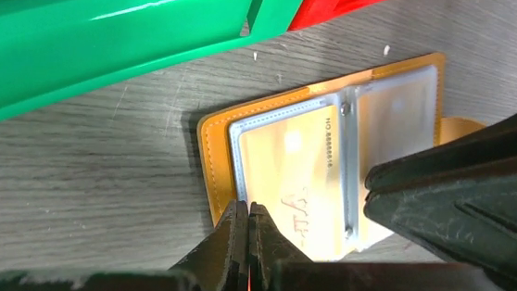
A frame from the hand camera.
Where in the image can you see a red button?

I can't answer that: there isn't a red button in the photo.

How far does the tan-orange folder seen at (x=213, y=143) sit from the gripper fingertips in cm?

That's about 3.1 centimetres.

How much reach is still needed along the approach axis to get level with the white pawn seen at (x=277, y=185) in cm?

I can't find the white pawn in this picture.

